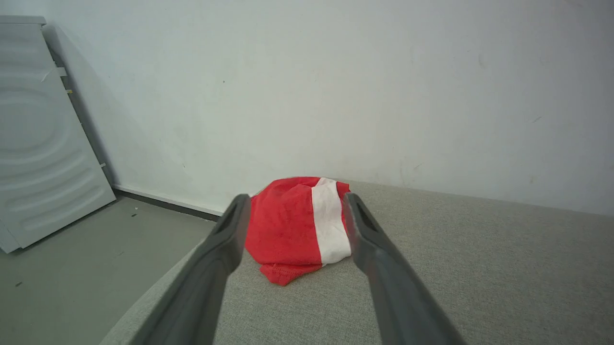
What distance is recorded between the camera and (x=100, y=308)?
26.18 inches

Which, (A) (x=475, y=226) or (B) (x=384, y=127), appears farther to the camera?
(B) (x=384, y=127)

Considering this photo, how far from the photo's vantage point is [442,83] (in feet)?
1.543

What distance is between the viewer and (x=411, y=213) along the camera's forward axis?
0.384 metres

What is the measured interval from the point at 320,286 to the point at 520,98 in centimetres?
49.5

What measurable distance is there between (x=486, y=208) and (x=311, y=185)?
0.943 feet

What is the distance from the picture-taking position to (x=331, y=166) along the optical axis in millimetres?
678

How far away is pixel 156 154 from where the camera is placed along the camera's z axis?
101.1 cm

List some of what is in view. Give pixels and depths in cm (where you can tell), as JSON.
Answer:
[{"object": "white ribbed panel", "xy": [39, 144]}, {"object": "garment", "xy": [292, 230], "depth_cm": 30.7}]

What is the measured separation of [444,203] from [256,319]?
0.342 meters

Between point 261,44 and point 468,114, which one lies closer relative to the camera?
point 468,114

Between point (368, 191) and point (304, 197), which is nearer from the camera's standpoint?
point (304, 197)

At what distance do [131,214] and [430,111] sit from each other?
143.4cm

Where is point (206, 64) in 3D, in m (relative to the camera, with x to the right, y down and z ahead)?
(-0.292, -0.300, 0.684)

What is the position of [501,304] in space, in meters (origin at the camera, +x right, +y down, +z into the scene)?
(0.196, 0.139, 0.226)

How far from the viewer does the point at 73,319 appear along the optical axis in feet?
2.025

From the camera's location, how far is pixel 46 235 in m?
0.947

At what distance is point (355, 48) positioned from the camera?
1.660 feet
